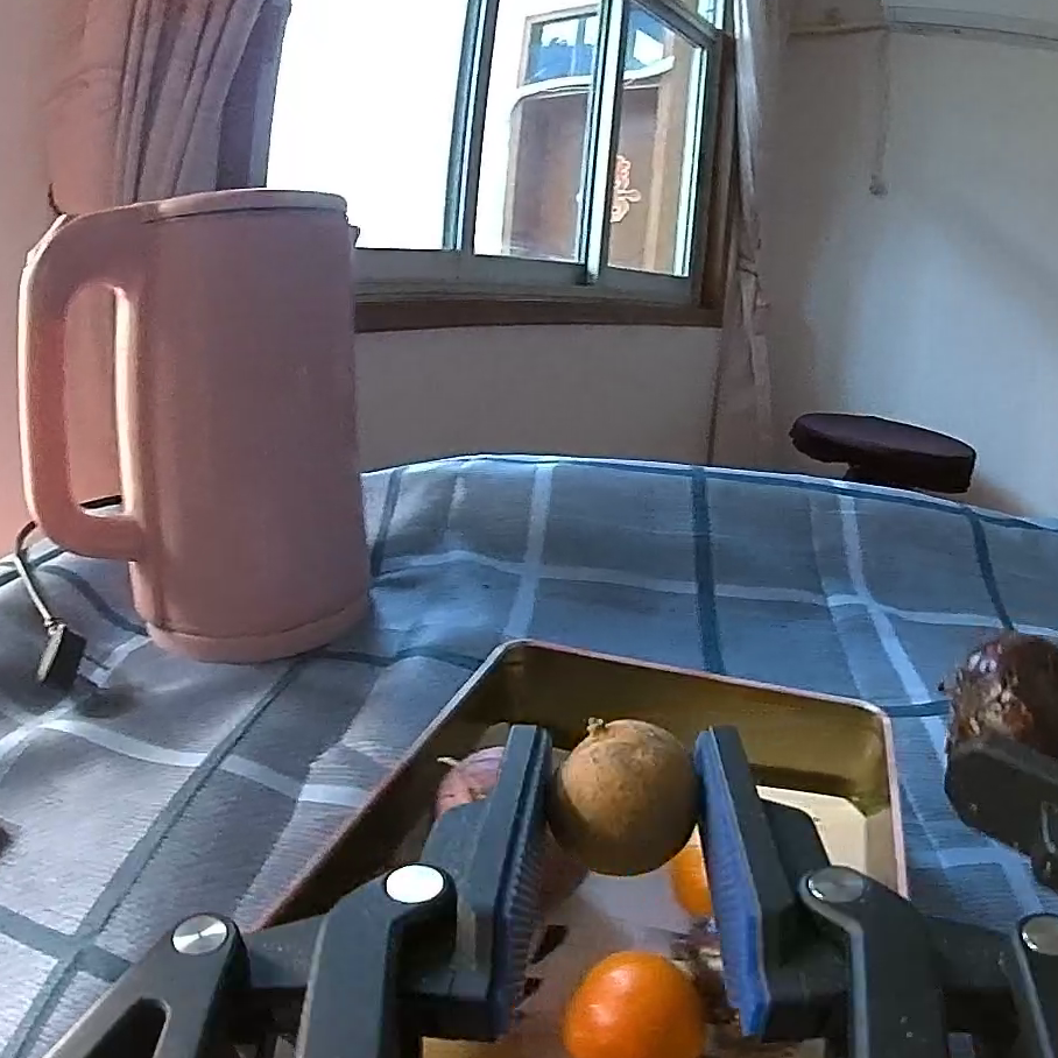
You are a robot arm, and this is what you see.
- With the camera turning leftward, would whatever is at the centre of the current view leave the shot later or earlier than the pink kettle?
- Earlier.
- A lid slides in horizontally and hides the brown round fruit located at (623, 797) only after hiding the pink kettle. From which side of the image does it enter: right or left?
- Left.
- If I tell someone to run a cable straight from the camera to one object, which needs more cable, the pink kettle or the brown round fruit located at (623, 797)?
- The pink kettle.
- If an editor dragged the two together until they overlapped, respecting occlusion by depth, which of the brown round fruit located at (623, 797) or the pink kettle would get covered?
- The pink kettle.
